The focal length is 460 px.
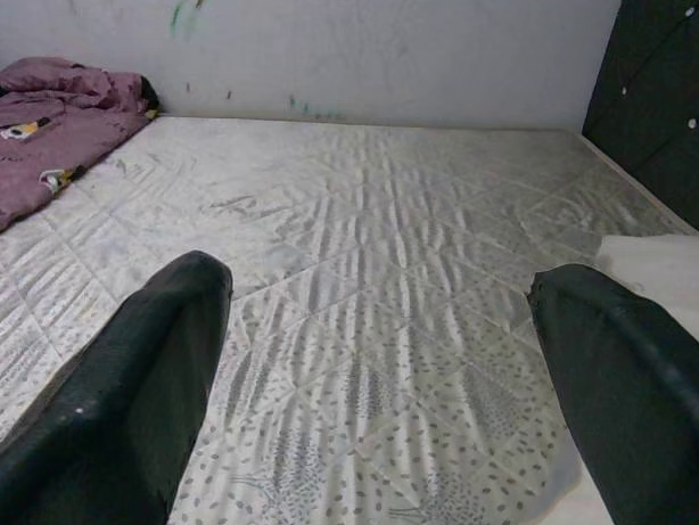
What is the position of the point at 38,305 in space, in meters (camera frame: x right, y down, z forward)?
(-0.439, 0.061, 0.651)

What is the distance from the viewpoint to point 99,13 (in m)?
1.218

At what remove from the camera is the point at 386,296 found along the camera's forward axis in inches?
27.05

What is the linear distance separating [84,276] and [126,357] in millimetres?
747

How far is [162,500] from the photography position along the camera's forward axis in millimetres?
71

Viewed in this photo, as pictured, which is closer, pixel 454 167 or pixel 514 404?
pixel 514 404

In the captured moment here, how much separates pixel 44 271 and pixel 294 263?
0.385 m

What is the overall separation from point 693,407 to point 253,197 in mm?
912

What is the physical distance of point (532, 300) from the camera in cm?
10.6

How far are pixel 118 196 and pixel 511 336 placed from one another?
77.4cm

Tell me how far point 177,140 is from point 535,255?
89.1 centimetres

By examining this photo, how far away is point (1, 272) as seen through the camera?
0.712 metres

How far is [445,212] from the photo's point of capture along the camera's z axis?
90.6 cm

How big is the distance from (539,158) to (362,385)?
2.755ft

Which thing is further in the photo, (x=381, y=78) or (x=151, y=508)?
(x=381, y=78)

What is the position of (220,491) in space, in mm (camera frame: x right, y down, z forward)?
(-122, 216, 438)

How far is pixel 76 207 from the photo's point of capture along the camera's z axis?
88.1 cm

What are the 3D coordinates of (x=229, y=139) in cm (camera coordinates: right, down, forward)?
(-30.8, -31.4, 118.5)

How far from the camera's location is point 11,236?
0.797 metres

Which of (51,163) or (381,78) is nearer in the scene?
(51,163)

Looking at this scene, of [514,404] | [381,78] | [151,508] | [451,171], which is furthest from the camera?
[381,78]

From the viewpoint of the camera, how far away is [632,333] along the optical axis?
0.234 ft

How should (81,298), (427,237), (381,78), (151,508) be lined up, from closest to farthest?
(151,508)
(81,298)
(427,237)
(381,78)
